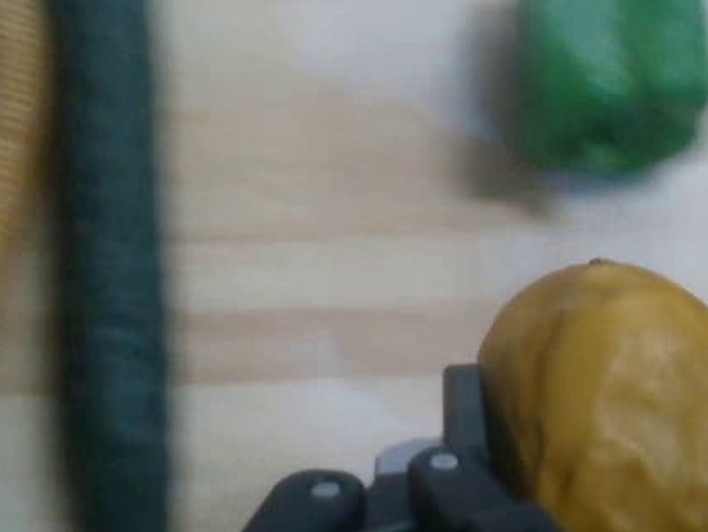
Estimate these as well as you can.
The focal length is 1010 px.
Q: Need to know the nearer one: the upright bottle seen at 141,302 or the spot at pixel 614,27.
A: upright bottle not found
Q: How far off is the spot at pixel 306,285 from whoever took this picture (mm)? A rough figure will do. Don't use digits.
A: three hundred forty-seven millimetres
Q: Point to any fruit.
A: 636,420
